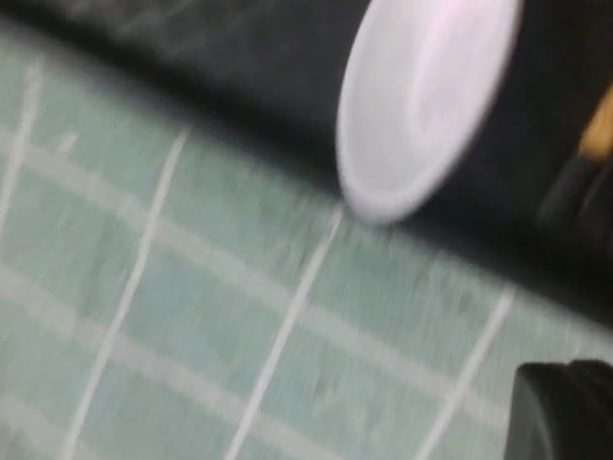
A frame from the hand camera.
> Please give distance of the point at 561,112 from the point at 66,34. Give it in centimetres. Round it.
about 13 cm
> Please give distance of the point at 294,435 from the point at 437,74. Give it in centimetres. Round it.
about 11 cm
> Please give distance of the point at 386,397 from the point at 549,29. Give it in centimetres. Round it.
about 10 cm
> From where this photo was taken, how far away is the point at 561,112, in centimetres? Round it.
about 18 cm
> Tell me the distance from the viewpoint to the point at 386,397. Give it in centimetres. Round it.
about 21 cm
> How far into the scene is the point at 294,435, counting from the camera, in centimetres? Round it.
about 22 cm
> Looking at this photo, what's the depth of the point at 549,29, in centimetres? Round it.
about 18 cm
> The point at 437,74 further away than the point at 66,34? Write 1 for yes and 0 for no.
0
